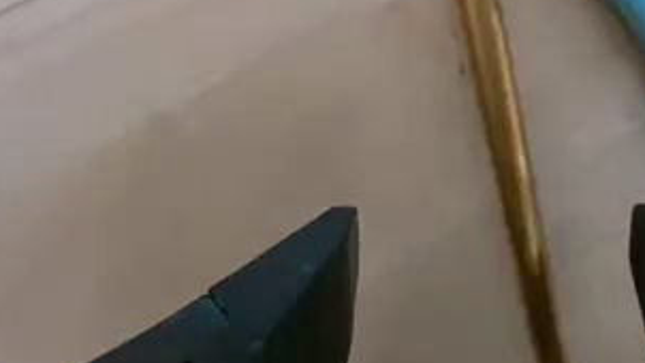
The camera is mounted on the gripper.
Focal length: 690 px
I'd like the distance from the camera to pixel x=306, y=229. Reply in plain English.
Pixel x=306, y=229 sits about 3.8 inches away.
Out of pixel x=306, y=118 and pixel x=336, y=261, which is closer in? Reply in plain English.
It's pixel x=336, y=261.
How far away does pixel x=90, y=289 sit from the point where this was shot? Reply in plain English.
5.0 inches, roughly.
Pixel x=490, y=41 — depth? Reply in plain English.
Close to 4.7 inches.
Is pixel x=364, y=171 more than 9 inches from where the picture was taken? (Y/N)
N
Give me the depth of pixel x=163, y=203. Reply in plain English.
About 5.0 inches.
